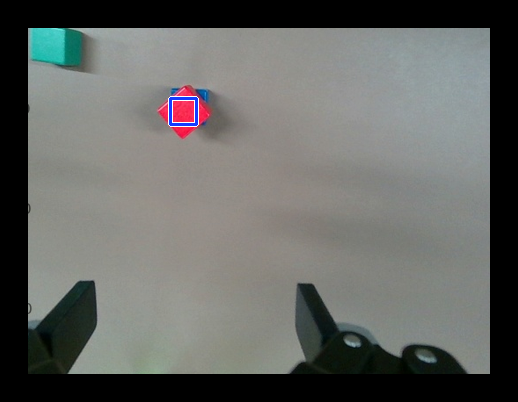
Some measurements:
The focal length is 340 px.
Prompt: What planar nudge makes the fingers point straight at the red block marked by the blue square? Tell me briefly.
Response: Shift it 3.6cm to the left and 9.9cm up.

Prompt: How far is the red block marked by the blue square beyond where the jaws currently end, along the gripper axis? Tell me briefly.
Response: About 28.3cm along the axis.

